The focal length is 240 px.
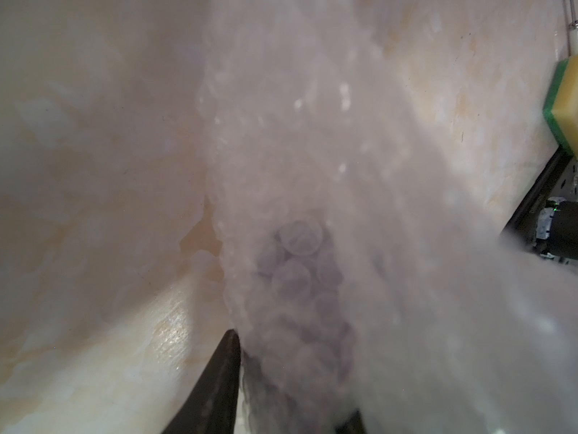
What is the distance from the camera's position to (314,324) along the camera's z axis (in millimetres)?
83

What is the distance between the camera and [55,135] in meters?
0.087

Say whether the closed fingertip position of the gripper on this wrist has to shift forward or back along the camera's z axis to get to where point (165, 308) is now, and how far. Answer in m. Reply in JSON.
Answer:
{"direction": "forward", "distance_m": 0.021}

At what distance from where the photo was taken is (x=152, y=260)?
0.364 feet

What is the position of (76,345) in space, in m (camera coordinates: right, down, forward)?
(-0.093, 0.053, 0.100)

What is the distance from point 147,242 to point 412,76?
0.677 feet

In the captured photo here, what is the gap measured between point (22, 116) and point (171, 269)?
0.261ft

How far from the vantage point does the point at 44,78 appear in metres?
0.083

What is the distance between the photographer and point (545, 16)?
0.281m

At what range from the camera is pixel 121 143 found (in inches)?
3.86

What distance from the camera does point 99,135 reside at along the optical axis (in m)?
0.094

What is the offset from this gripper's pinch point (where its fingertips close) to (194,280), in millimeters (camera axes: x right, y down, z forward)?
(-41, -18, 26)

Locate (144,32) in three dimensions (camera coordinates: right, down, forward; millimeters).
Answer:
(-62, -74, 97)

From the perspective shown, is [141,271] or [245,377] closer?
[245,377]

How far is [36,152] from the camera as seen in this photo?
0.277 feet

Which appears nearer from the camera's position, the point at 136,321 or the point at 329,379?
the point at 329,379

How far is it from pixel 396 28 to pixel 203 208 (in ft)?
0.570

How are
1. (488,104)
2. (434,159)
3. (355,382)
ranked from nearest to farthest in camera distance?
(355,382) < (434,159) < (488,104)

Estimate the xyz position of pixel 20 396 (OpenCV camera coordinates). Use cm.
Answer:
(-11.0, 6.9, 9.2)

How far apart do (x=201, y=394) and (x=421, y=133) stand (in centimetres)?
21.6

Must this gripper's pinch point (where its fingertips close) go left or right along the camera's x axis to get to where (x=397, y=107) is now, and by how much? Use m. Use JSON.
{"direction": "right", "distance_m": 0.087}

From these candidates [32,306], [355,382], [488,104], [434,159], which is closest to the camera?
[355,382]

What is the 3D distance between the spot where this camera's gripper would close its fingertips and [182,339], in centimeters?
5.6

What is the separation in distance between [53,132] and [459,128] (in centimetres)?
28.2

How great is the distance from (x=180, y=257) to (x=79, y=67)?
0.084 meters

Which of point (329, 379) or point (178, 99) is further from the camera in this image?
point (178, 99)

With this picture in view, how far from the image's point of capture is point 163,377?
12.1cm
